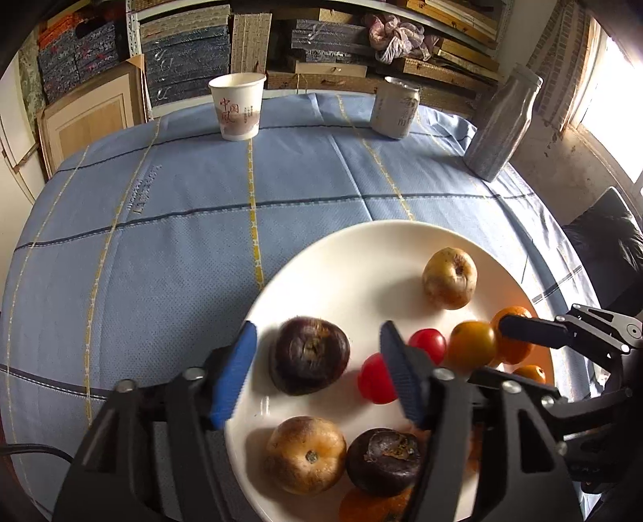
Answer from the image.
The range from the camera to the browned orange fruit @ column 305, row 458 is 88 mm.
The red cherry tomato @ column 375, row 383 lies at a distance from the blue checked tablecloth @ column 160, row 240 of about 206 mm.
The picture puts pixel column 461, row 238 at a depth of 185 mm.
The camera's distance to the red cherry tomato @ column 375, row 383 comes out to 120 mm.
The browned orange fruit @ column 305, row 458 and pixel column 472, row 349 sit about 121 mm from each other.
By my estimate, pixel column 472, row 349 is 132 mm from the camera.
